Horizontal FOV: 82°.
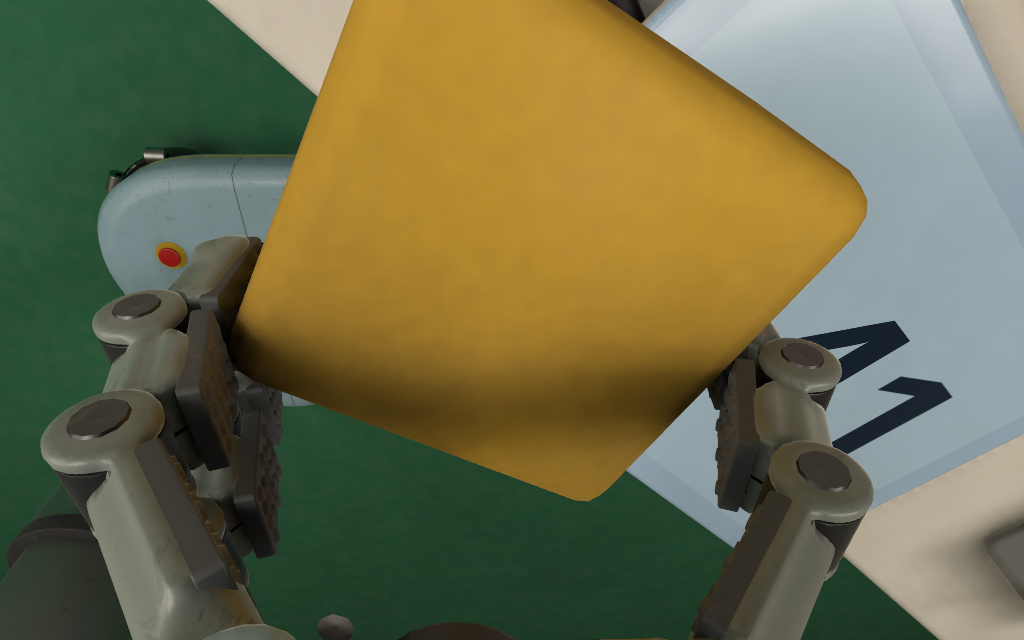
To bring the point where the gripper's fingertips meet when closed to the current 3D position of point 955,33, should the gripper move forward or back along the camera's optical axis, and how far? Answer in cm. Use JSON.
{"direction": "forward", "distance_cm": 17.6}

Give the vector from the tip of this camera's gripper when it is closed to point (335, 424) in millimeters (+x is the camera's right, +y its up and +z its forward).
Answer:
(-448, -270, 1378)

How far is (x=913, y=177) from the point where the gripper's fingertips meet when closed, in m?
0.35

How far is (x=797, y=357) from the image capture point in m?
0.12

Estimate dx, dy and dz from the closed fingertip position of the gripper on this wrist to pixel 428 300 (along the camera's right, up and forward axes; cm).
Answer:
(-0.9, 0.2, -4.3)

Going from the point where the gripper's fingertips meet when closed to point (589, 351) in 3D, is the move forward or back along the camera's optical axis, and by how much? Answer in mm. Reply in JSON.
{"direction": "back", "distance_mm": 36}

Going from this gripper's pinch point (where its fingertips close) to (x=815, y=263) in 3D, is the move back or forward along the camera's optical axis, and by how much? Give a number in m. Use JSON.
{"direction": "back", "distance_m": 0.045}

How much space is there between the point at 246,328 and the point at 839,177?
104mm

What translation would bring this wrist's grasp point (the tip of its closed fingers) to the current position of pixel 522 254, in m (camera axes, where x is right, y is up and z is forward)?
(0.007, 0.009, -0.048)

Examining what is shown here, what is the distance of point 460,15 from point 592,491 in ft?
0.32

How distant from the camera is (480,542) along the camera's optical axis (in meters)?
1.81

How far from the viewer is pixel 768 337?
0.12 metres

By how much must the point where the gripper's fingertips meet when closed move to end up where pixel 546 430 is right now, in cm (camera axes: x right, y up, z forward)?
(1.3, -2.4, -2.5)

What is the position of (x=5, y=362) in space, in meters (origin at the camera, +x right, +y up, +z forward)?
(-1.190, -0.100, 1.392)

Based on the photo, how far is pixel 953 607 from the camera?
69.7 centimetres

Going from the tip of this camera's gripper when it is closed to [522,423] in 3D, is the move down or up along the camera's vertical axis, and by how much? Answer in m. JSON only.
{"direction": "down", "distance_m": 0.022}

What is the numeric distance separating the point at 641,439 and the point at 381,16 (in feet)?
0.30

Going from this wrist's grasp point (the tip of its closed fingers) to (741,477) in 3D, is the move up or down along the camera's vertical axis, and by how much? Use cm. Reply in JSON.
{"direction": "down", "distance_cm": 2.9}

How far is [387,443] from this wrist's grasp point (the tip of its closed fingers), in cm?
149.3

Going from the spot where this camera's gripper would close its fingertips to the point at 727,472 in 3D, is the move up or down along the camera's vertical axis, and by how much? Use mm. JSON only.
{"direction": "down", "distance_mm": 28}
